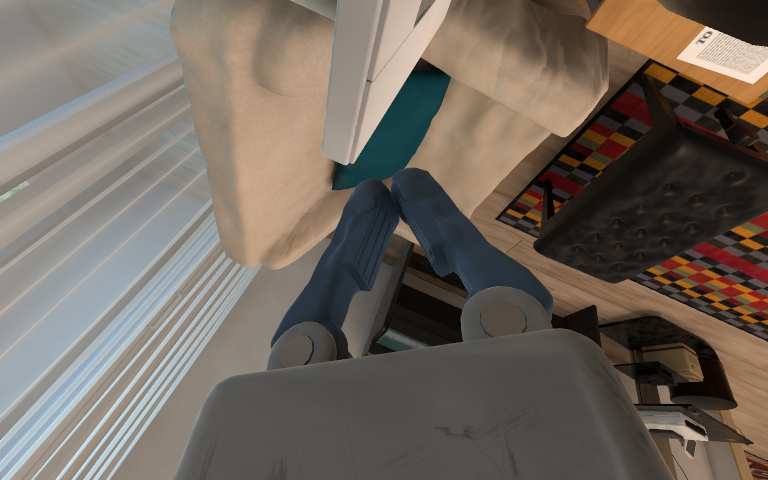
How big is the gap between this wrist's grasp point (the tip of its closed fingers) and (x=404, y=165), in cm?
97.0

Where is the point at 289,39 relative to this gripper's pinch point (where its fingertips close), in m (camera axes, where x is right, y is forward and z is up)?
(-0.132, 0.273, 0.251)

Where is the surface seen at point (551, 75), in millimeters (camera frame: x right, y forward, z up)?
(356, 622, 349)

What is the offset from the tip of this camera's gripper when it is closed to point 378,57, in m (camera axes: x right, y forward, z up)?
(-0.007, 0.000, 0.057)

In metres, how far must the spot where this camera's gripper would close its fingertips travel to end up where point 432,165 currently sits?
1.04

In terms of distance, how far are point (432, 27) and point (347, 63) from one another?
7.17 inches

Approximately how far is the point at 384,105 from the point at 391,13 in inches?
2.97

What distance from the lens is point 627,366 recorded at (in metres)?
1.89

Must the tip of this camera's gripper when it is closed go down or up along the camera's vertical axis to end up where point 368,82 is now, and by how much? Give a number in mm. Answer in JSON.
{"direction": "up", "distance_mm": 51}

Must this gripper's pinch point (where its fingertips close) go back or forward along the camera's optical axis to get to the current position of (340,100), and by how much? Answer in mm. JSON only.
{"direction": "forward", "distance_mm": 18}

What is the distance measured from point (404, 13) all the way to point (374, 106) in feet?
0.14

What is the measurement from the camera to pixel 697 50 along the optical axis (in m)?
0.54

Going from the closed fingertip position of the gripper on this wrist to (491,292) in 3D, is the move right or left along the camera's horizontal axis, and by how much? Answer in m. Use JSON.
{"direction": "right", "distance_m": 0.020}

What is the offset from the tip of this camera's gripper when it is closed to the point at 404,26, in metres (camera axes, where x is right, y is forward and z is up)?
(0.006, 0.023, 0.086)

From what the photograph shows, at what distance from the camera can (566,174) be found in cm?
138.9

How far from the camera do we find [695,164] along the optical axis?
2.518 ft

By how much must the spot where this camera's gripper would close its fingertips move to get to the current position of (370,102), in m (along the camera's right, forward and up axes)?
(-0.011, 0.022, 0.048)

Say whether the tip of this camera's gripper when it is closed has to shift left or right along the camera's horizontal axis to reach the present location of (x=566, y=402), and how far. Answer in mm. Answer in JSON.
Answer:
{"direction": "right", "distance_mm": 19}

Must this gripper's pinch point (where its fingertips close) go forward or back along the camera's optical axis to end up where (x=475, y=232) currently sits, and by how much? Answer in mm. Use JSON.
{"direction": "back", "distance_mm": 38}

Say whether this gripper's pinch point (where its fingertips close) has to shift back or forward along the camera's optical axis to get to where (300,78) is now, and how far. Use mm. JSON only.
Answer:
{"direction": "forward", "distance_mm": 309}
